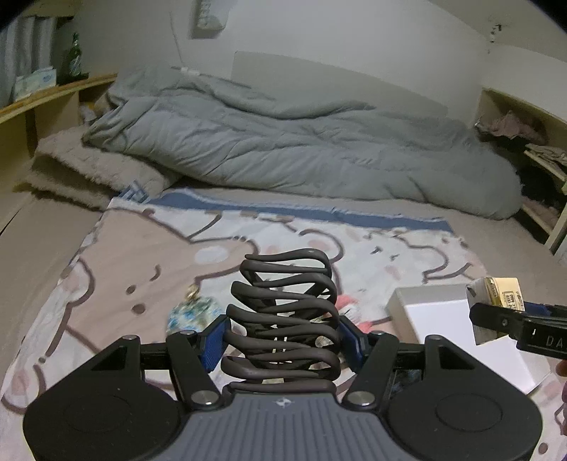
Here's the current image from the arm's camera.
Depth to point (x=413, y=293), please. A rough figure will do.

18 inches

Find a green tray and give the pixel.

This image doesn't seem to have a green tray in it.

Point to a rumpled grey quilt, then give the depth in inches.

(x=283, y=141), 31 inches

